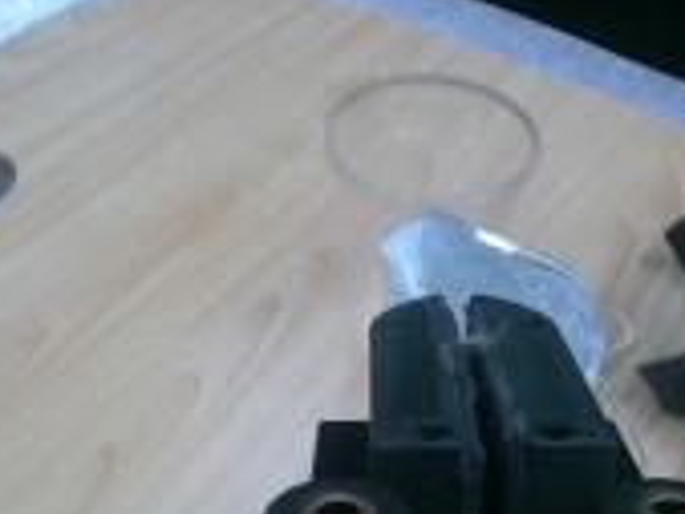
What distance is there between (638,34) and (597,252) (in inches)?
41.21

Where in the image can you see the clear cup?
[431,143]

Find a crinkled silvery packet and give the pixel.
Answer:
(468, 265)

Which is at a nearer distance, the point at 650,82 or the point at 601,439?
the point at 601,439

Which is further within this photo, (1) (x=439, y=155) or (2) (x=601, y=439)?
(1) (x=439, y=155)

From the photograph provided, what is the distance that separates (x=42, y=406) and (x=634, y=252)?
253 millimetres

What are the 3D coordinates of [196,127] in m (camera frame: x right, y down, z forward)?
(-0.072, -0.064, 0.449)

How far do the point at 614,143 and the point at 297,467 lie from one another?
244 millimetres

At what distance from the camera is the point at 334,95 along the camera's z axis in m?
0.471

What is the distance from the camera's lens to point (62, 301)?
0.361 meters

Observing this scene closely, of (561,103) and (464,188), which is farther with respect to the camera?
(561,103)

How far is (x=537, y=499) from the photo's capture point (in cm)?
7.6

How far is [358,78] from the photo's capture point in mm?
482

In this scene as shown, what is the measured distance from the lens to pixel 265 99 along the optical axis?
46.7 centimetres

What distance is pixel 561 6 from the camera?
1390 millimetres

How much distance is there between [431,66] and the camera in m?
0.491

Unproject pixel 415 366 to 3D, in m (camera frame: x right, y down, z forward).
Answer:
(0.008, 0.012, 0.094)

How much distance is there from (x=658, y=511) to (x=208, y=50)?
1.516ft

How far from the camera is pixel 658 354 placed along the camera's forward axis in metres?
0.342
